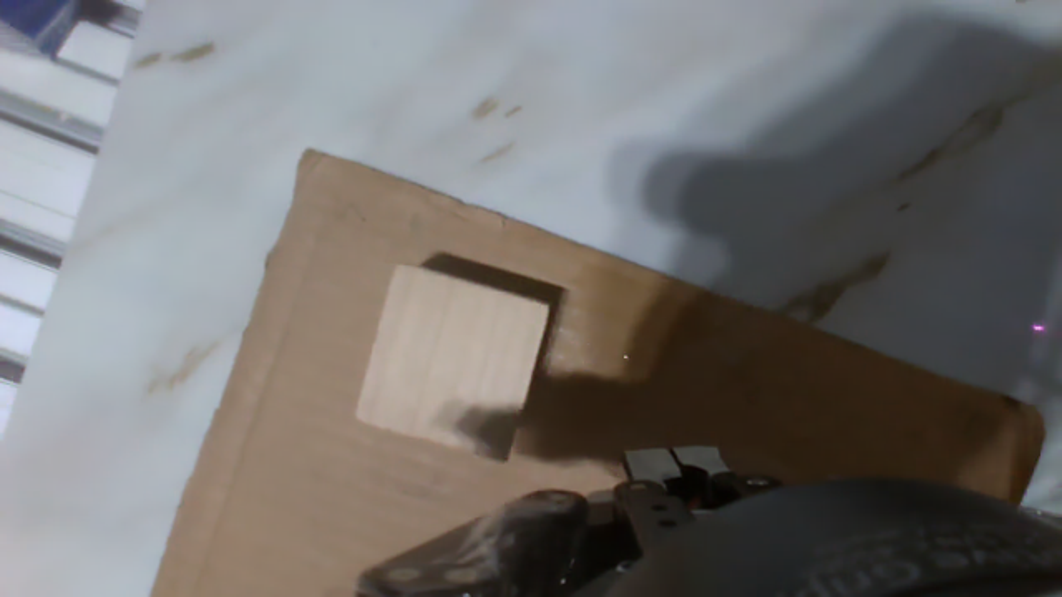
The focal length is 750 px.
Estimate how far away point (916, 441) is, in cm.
28.1
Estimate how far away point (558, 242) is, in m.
0.278
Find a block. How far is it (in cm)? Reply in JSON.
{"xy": [458, 332], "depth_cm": 22.6}
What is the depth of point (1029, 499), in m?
0.284
